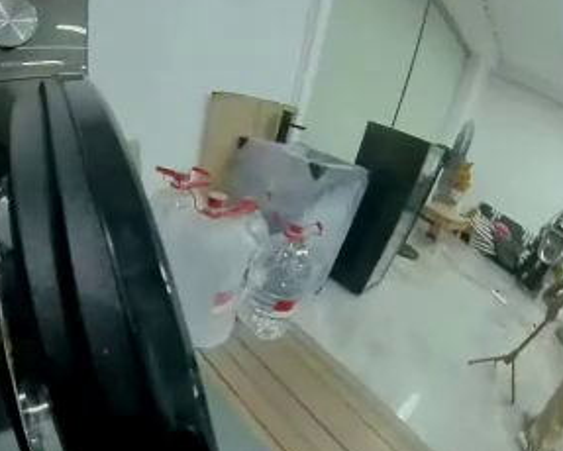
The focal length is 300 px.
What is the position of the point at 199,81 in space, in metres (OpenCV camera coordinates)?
(-0.334, -0.670, 1.331)

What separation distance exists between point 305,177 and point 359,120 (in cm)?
173.4

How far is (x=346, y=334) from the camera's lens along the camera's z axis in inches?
65.57

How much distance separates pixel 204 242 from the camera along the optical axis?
0.84 m

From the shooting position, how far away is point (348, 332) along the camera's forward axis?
169.2 centimetres

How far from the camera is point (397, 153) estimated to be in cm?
184.8

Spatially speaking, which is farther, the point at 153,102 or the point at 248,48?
the point at 248,48

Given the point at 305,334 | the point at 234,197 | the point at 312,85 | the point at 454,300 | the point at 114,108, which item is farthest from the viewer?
the point at 454,300

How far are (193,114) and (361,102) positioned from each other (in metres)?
1.82

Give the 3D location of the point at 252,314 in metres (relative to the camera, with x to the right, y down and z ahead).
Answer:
(-0.110, 0.357, 1.172)

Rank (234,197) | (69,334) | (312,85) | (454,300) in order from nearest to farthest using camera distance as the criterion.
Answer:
(69,334) < (234,197) < (312,85) < (454,300)

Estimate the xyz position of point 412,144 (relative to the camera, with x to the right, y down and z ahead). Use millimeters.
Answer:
(751, -479, 1785)

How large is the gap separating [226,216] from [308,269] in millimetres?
473

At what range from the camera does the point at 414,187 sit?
5.959ft

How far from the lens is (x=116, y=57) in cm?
101.7

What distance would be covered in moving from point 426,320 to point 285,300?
1474 millimetres

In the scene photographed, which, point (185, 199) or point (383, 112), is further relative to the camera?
point (383, 112)

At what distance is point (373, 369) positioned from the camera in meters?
1.46

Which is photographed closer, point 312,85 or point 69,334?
point 69,334

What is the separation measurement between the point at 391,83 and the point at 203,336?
300.0 centimetres

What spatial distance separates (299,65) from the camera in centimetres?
176.2

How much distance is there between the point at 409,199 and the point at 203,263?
4.636ft

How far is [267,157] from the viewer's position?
4.928 ft
